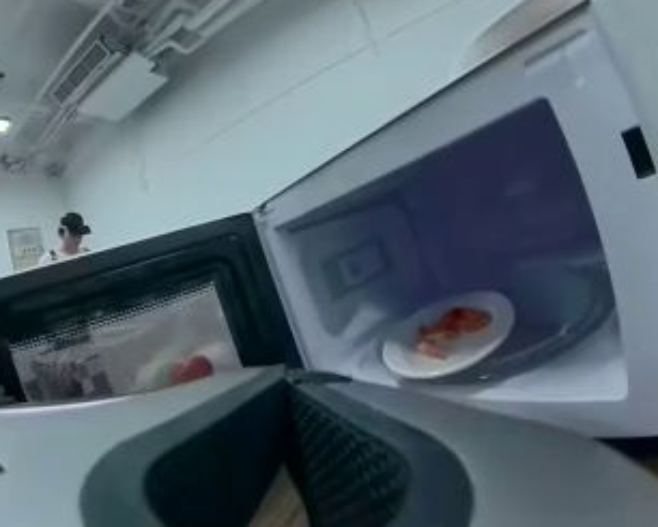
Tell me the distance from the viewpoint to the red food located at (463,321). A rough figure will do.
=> 315mm
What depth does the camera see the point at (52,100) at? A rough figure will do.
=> 2263mm
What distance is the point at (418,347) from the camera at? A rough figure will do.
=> 303mm
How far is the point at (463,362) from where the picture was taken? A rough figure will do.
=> 247mm
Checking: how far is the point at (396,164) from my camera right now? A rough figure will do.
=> 209mm
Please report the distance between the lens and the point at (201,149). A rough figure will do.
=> 2619mm
